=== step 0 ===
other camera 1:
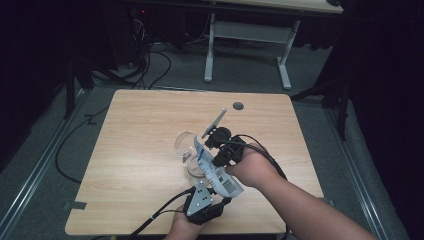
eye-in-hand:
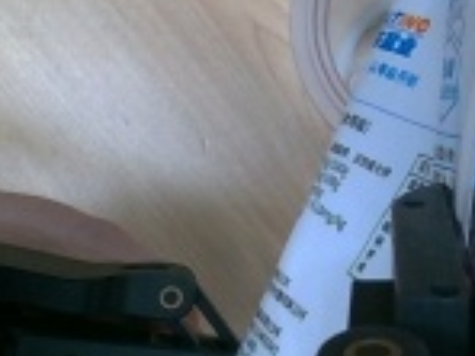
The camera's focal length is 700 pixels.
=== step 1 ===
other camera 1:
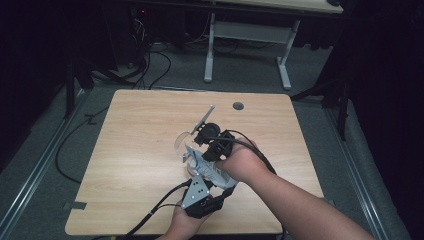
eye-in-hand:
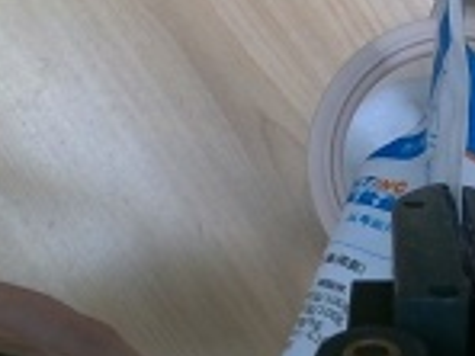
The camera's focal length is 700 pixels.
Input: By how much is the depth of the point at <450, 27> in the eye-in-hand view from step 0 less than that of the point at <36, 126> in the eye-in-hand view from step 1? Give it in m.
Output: 0.166 metres
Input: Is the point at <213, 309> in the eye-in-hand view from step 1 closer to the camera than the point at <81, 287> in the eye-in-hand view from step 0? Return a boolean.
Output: false
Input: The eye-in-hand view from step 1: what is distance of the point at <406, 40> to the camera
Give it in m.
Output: 0.183 metres
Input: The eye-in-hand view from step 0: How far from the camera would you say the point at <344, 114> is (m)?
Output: 0.159 metres
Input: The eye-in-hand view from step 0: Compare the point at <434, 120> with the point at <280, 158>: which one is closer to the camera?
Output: the point at <434, 120>
